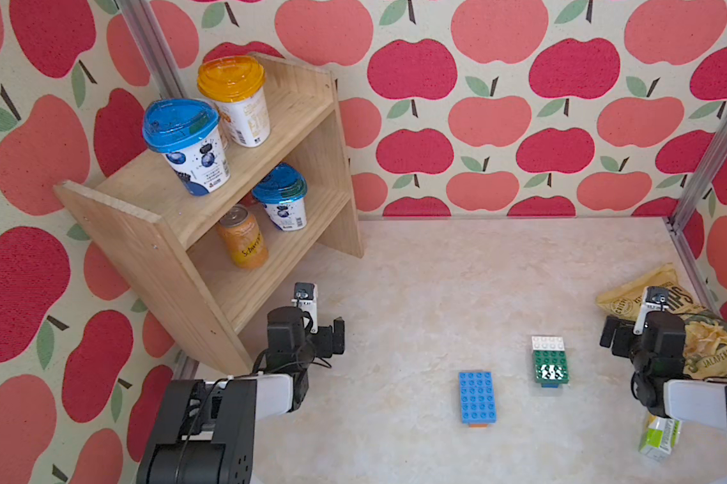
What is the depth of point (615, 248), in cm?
117.6
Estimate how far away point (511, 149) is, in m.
1.121
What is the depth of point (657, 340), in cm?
74.6
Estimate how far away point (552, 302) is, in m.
1.079
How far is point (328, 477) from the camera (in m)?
0.833
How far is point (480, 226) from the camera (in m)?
1.227
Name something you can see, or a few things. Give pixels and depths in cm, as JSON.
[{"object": "small blue lid cup", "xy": [282, 190], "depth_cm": 84.7}, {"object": "orange drink can", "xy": [244, 239], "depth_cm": 79.8}, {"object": "wooden shelf unit", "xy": [243, 191], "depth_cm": 68.4}]
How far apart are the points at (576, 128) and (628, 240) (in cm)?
32.3
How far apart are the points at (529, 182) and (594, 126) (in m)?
0.205
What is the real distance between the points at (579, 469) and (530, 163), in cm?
69.0
